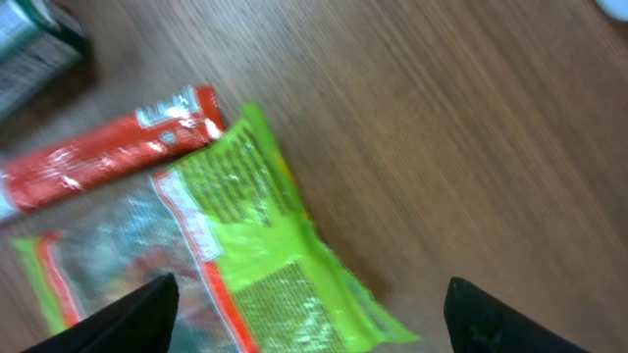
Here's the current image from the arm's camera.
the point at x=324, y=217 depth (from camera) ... 183 mm
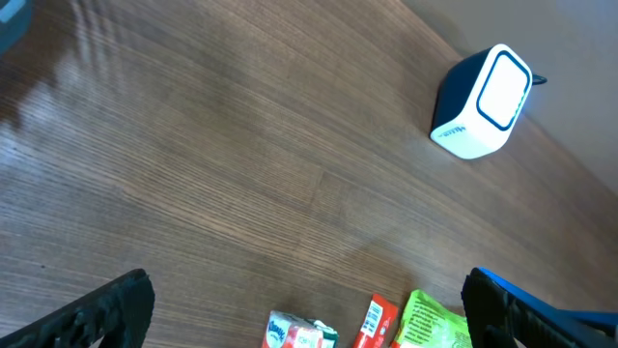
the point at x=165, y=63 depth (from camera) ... 269 mm
